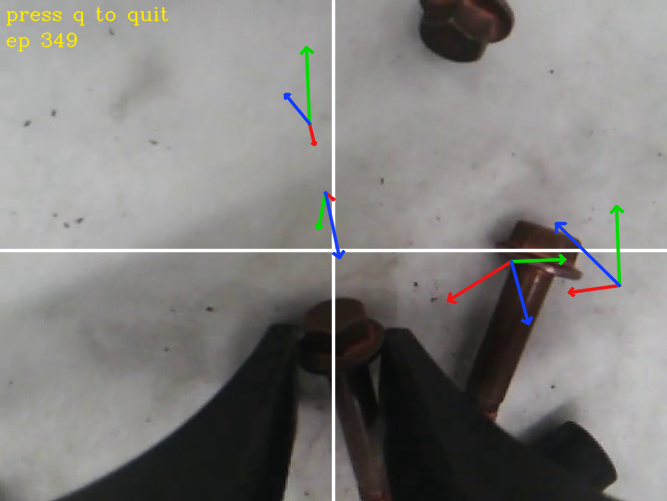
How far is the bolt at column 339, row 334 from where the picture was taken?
about 0.10 metres
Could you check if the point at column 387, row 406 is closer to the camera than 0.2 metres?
yes
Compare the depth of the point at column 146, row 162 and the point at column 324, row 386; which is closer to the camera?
the point at column 146, row 162
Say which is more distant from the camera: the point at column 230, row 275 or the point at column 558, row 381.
the point at column 558, row 381
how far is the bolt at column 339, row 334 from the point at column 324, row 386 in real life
about 0.02 metres
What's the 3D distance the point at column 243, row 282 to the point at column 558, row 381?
about 0.08 metres
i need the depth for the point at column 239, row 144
about 0.10 metres
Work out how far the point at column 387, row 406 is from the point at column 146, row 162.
about 0.07 metres
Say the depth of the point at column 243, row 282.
about 0.10 metres
